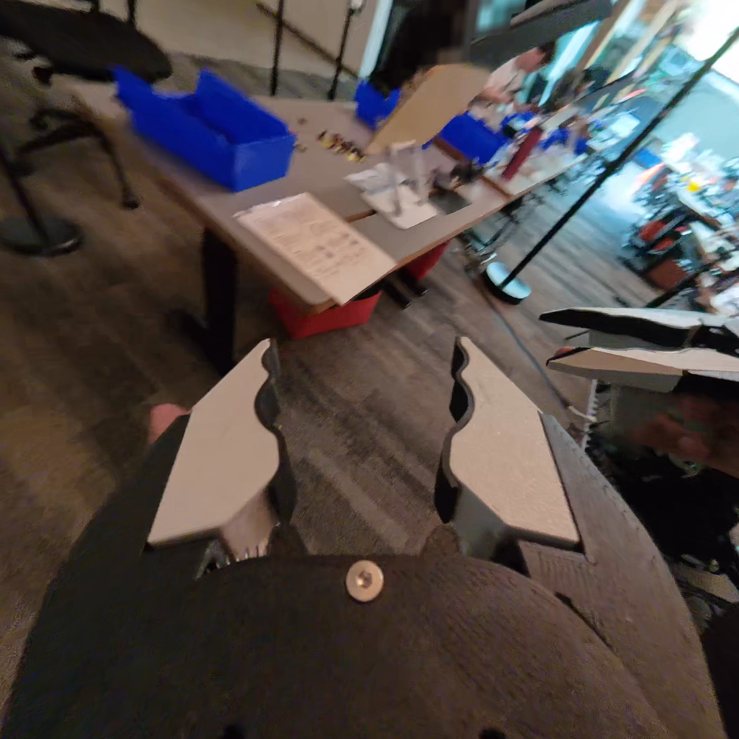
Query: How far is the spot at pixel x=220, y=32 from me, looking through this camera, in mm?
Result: 3298 mm
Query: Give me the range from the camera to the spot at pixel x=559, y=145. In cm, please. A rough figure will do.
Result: 263 cm
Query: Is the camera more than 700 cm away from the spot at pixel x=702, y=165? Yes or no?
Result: No
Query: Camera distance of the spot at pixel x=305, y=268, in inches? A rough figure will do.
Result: 24 in
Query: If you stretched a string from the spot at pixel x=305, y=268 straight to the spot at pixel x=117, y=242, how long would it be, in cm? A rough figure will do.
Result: 126 cm
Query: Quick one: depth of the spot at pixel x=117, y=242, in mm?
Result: 1344 mm
